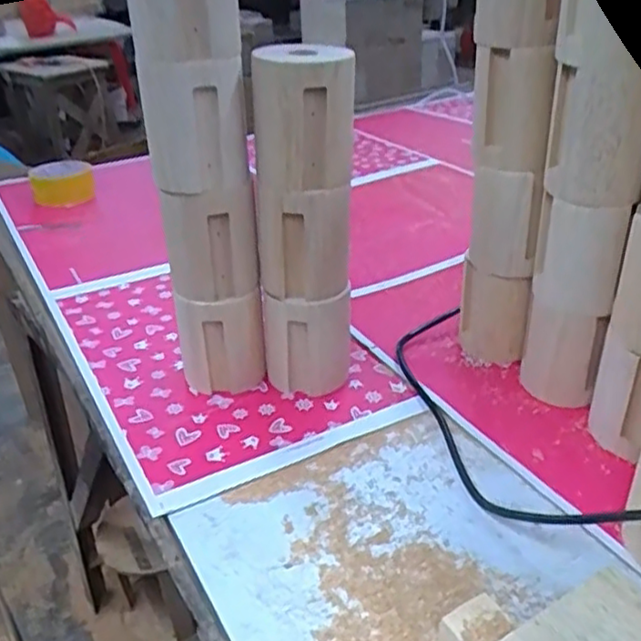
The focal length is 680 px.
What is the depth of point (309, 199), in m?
0.564
